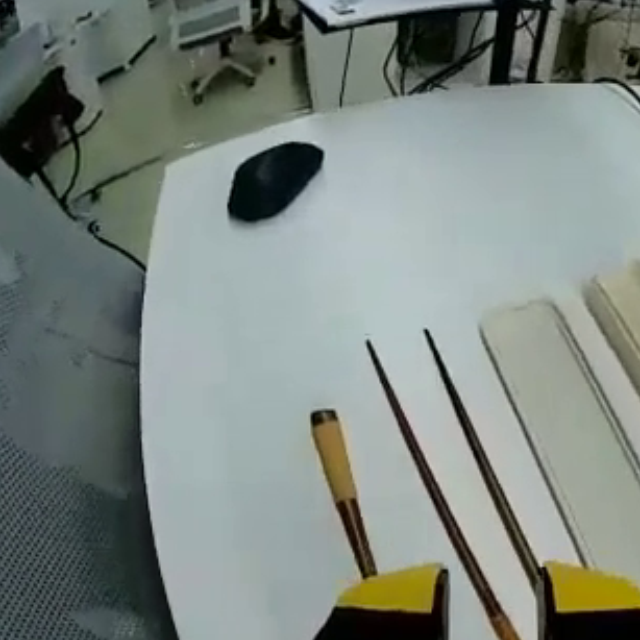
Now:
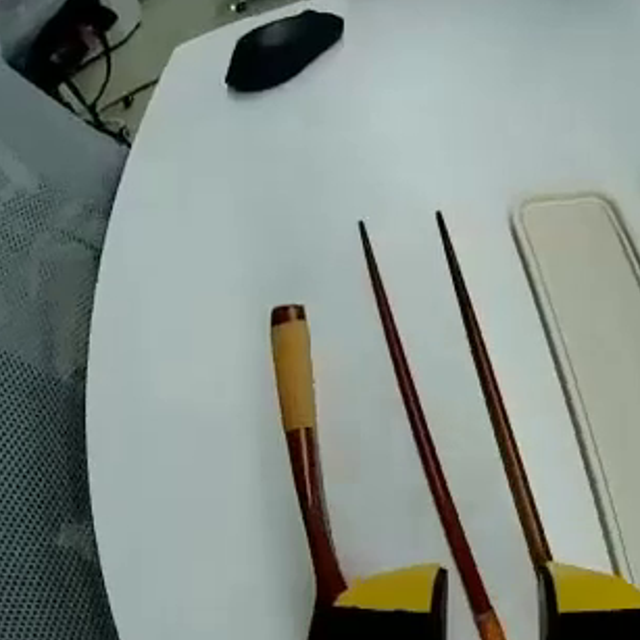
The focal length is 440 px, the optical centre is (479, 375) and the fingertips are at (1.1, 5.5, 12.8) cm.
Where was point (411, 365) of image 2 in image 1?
[423, 451]
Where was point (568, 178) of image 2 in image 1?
[519, 288]
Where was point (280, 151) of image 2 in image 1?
[288, 280]
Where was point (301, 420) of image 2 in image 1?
[345, 493]
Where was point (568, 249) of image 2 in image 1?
[526, 349]
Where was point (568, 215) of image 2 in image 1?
[522, 320]
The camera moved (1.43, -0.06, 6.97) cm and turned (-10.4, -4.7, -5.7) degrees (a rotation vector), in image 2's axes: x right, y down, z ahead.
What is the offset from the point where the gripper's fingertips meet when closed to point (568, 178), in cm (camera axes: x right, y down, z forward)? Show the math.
In image 1: (519, 288)
Lens distortion: too large to triangulate
Estimated depth ≈ 22.5 cm
Right of the camera ≈ 5.0 cm
Down from the camera ≈ -11.0 cm
From the fingertips = (right, down, depth) − fingertips = (5.0, -11.0, 22.5) − (1.1, 5.5, 12.8) = (3.9, -16.5, 9.7) cm
Would closing now pinch that exact spot? no
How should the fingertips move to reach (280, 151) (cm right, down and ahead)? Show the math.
In image 1: (288, 280)
Lens distortion: too large to triangulate
Estimated depth ≈ 22.3 cm
Right of the camera ≈ -12.1 cm
Down from the camera ≈ -13.7 cm
From the fingertips = (right, down, depth) − fingertips = (-12.1, -13.7, 22.3) − (1.1, 5.5, 12.8) = (-13.2, -19.2, 9.5) cm
Would closing now pinch that exact spot? no
